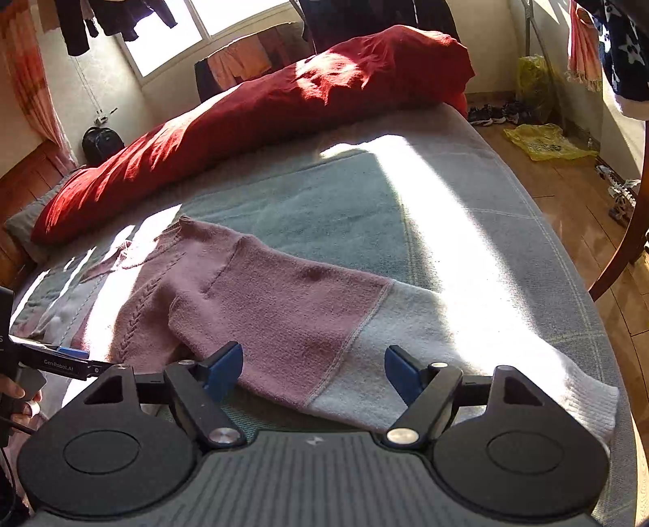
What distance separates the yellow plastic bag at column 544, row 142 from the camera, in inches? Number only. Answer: 45.2
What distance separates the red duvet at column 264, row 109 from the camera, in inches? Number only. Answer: 22.3
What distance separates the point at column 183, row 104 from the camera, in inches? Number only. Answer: 84.6
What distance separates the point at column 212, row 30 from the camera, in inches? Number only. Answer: 67.6
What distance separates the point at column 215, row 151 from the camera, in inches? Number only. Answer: 24.9
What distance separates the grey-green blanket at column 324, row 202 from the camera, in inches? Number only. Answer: 14.7
